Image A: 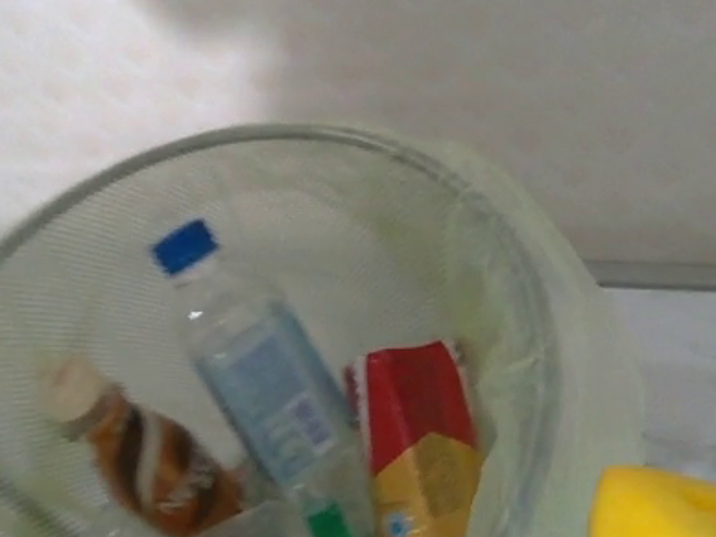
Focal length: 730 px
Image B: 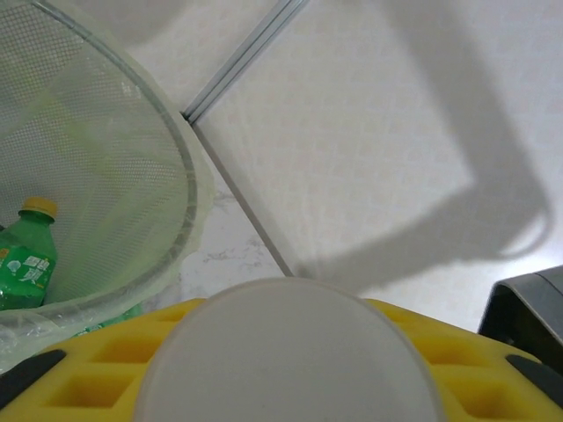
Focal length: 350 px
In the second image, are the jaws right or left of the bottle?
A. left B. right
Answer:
B
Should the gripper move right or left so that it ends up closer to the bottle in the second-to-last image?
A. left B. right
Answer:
A
